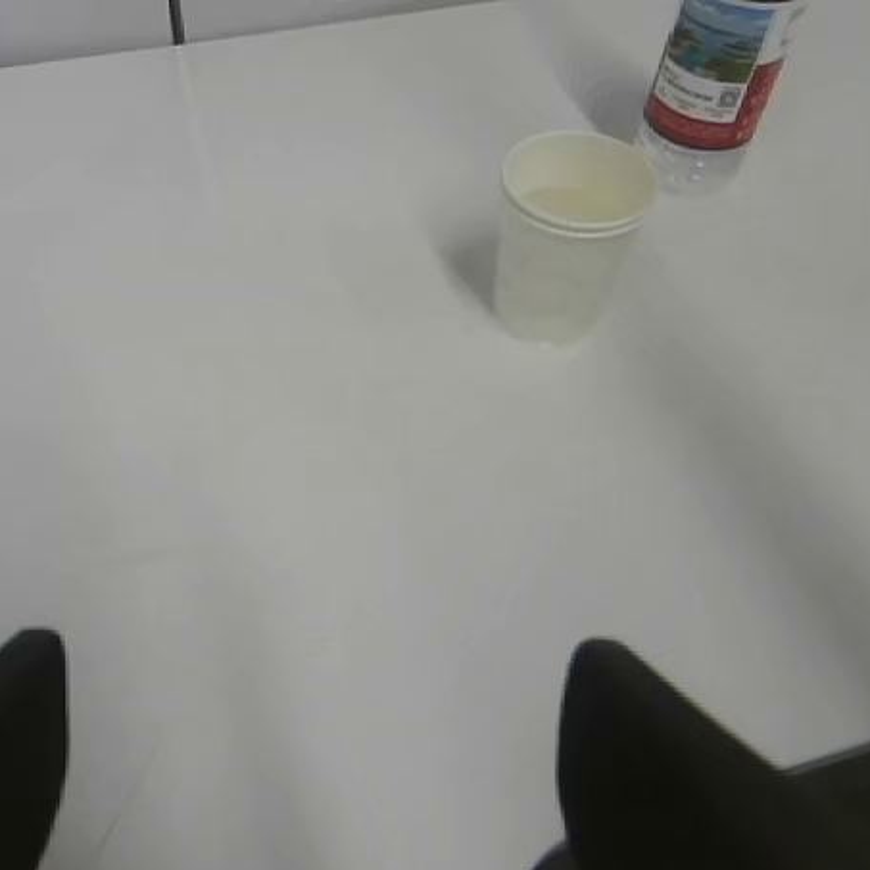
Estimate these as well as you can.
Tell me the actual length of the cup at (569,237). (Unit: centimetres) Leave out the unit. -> 10.4
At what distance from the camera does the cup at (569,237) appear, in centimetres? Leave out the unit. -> 42.4
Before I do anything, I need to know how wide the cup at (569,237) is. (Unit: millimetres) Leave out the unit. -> 59
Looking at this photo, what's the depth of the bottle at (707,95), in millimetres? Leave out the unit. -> 511
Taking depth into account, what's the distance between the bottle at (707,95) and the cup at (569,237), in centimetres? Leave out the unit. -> 16.1
